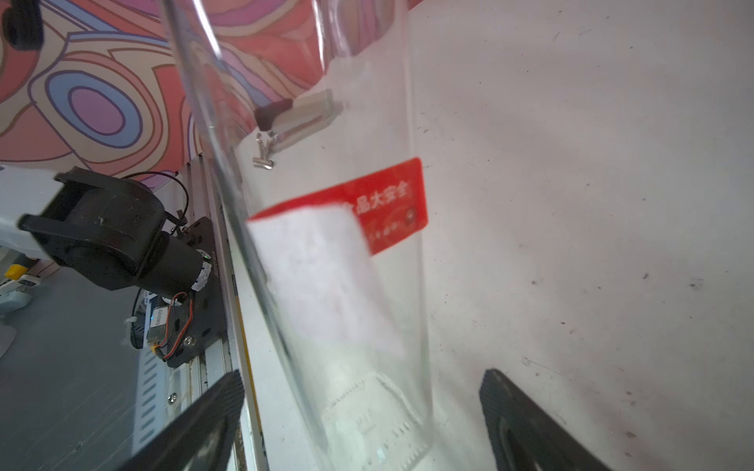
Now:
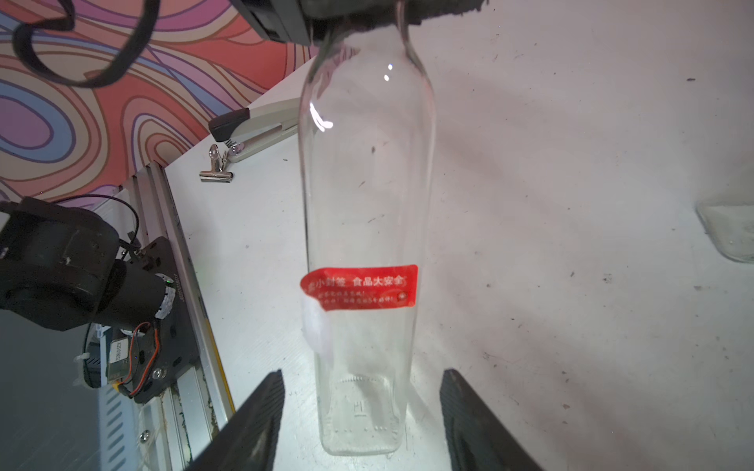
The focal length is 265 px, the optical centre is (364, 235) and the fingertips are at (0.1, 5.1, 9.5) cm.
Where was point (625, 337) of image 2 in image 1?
[718, 357]
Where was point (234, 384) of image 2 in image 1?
[254, 360]
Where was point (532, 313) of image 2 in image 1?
[588, 318]
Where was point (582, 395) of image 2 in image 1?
[653, 422]
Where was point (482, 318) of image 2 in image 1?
[524, 318]
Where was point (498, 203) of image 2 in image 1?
[550, 192]
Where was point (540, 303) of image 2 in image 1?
[599, 307]
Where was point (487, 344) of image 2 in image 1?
[529, 349]
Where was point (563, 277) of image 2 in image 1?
[632, 279]
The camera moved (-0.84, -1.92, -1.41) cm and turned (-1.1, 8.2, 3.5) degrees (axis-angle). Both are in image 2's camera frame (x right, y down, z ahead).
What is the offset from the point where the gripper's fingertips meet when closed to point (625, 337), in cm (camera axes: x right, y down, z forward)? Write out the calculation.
Same point in image 1: (718, 357)
Lens distortion: small
Without the rotation = (718, 357) rotated by (1.1, -8.2, -3.5) degrees = (632, 316)
Shift in y = 316 − 337 = -21 px
Pixels from centre = 316 − 235 = 81 px
Depth = (focal length × move down − pixels from centre × move ahead) / shift = (265 × (-1.92) − 81 × (-1.41)) / (-21) = (-508.8 − (-114.21)) / (-21) = -394.59 / (-21) = 18.8 cm
Right of the camera ≈ 18.7 cm
Down from the camera ≈ 6.8 cm
From the fingertips = (right, down, depth) − fingertips = (18.7, 6.8, 18.8) − (0.1, 5.1, 9.5) = (18.6, 1.7, 9.3) cm
Would the fingertips close on that exact spot? no
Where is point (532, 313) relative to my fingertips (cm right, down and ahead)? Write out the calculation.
Same point in image 1: (588, 318)
Lens distortion: small
Without the rotation = (588, 318) rotated by (1.1, -8.2, -3.5) degrees = (533, 293)
Shift in y = 293 − 313 = -20 px
Pixels from centre = 293 − 235 = 58 px
Depth = (focal length × move down − pixels from centre × move ahead) / shift = (265 × (-1.92) − 58 × (-1.41)) / (-20) = (-508.8 − (-81.78)) / (-20) = -427.02 / (-20) = 21.4 cm
Right of the camera ≈ 13.7 cm
Down from the camera ≈ 6.0 cm
From the fingertips = (right, down, depth) − fingertips = (13.7, 6.0, 21.4) − (0.1, 5.1, 9.5) = (13.6, 0.9, 11.9) cm
Would the fingertips close on that exact spot? no
